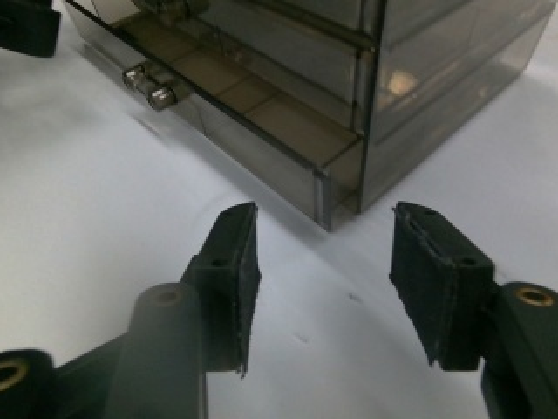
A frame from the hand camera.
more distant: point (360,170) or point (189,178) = point (189,178)
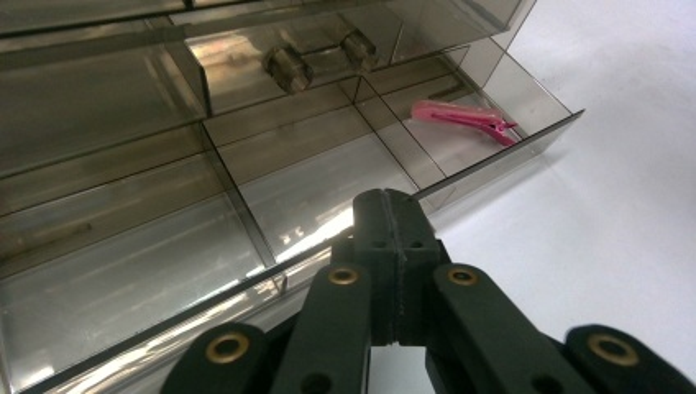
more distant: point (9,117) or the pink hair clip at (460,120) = the pink hair clip at (460,120)
